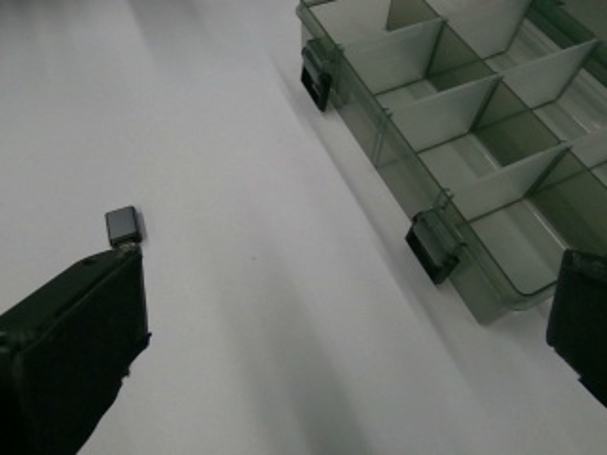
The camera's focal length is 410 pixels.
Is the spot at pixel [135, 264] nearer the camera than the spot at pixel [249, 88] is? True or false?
True
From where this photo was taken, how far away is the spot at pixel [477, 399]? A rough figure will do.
About 7 in
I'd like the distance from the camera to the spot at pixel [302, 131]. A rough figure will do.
About 9 in
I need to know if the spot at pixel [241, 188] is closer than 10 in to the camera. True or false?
True
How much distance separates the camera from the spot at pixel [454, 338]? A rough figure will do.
About 7 in
